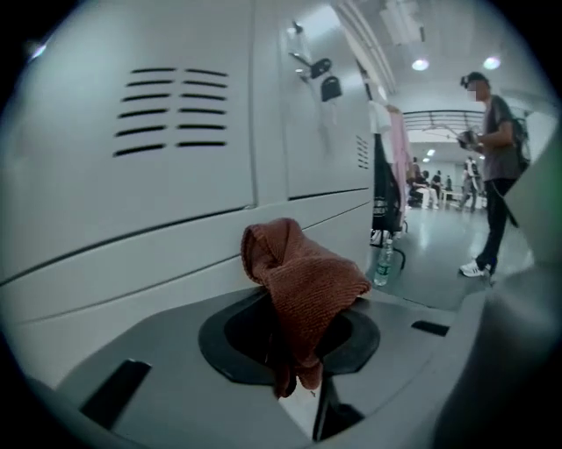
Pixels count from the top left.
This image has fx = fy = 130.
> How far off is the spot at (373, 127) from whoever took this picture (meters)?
0.733 m, roughly.
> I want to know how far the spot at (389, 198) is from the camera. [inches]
Roughly 29.6 in.
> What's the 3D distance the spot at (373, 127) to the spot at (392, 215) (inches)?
Around 26.1 in.
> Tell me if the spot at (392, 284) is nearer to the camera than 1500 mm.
yep
